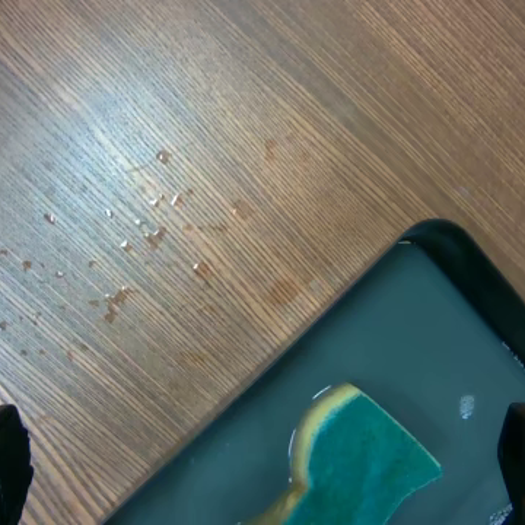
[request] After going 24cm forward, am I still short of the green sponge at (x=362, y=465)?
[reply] no
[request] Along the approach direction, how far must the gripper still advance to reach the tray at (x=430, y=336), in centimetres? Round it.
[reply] 17cm
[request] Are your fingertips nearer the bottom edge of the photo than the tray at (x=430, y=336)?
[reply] yes
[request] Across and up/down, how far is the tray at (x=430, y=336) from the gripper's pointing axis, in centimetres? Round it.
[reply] right 10cm / down 9cm
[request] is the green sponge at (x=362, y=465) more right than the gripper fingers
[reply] yes
